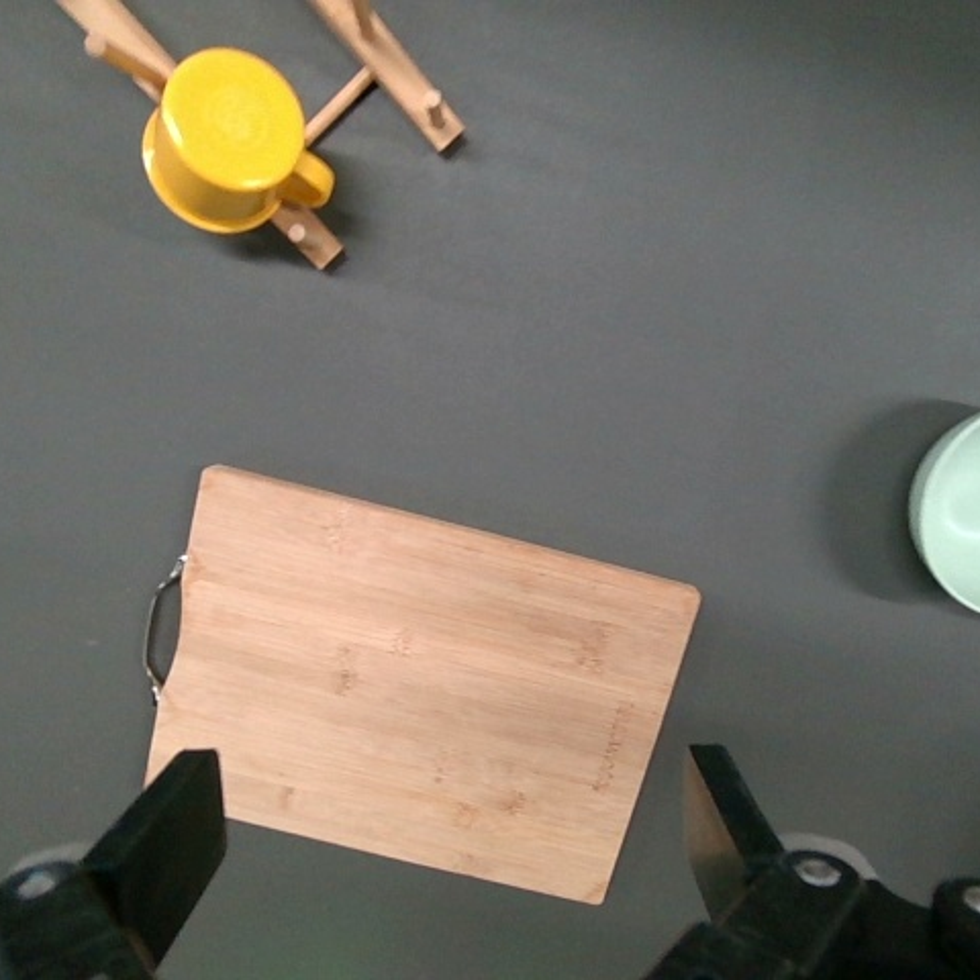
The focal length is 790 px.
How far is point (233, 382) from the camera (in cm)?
50.6
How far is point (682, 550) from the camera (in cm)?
52.3
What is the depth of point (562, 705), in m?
0.53
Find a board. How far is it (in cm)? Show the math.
Pixel: (415, 689)
Edge pixels: (180, 629), (652, 750)
Apparent size = √((652 − 180)² + (750 − 629)²) = 487 px
Real size ≈ 32.6 cm
Distance from the camera = focal length × real size / apparent size = 790 × 32.6 / 487 = 52.9 cm
